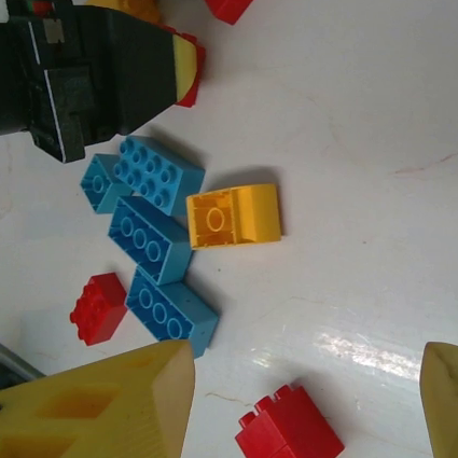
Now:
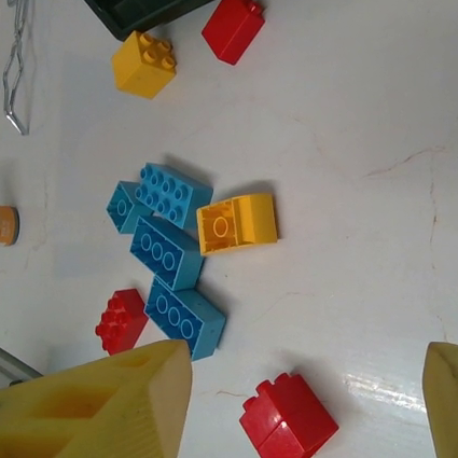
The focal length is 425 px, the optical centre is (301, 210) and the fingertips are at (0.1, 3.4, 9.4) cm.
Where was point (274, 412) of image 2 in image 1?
[275, 433]
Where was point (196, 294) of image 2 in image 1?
[184, 289]
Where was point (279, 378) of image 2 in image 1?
[280, 392]
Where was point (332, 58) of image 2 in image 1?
[357, 28]
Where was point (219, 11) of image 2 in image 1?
out of view
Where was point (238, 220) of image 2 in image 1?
[237, 214]
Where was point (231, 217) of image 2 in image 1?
[228, 209]
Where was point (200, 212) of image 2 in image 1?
[191, 201]
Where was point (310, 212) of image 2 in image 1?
[322, 210]
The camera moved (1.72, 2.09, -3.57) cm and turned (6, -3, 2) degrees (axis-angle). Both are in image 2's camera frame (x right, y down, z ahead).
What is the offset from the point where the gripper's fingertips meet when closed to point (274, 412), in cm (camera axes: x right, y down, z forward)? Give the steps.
In image 1: (275, 433)
Lens distortion: small
Corrected for the turn = (275, 433) rotated by (-6, 3, -2) degrees = (305, 493)
Disparity in y = 493 - 412 = 81 px
Pixels from centre = 493 - 210 = 283 px
Depth = (focal length * move down - pixels from centre * move ahead) / disparity = (425 * 2.09 - 283 * (-3.57)) / 81 = (888.25 - (-1010.31)) / 81 = 1898.56 / 81 = 23.4 cm
Right of the camera = (x - centre x) * depth / focal length = (274 - 301) * 23.4 / 425 = -1.5 cm
Down from the camera = (y - centre y) * depth / focal length = (412 - 210) * 23.4 / 425 = 11.1 cm
From the fingertips = (right, down, depth) - fingertips = (-1.5, 11.1, 23.4) - (0.1, 3.4, 9.4) = (-1.6, 7.7, 14.0) cm
Between the fingers? no
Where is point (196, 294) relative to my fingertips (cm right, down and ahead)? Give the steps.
In image 1: (184, 289)
Lens distortion: small
Corrected for the turn = (184, 289) rotated by (-6, 3, -2) degrees = (209, 339)
Disparity in y = 339 - 294 = 45 px
Pixels from centre = 339 - 210 = 129 px
Depth = (focal length * move down - pixels from centre * move ahead) / disparity = (425 * 2.09 - 129 * (-3.57)) / 45 = (888.25 - (-460.53)) / 45 = 1348.78 / 45 = 30.0 cm
Right of the camera = (x - centre x) * depth / focal length = (196 - 301) * 30.0 / 425 = -7.4 cm
Down from the camera = (y - centre y) * depth / focal length = (294 - 210) * 30.0 / 425 = 5.9 cm
From the fingertips = (right, down, depth) - fingertips = (-7.4, 5.9, 30.0) - (0.1, 3.4, 9.4) = (-7.5, 2.5, 20.6) cm
Between the fingers? no
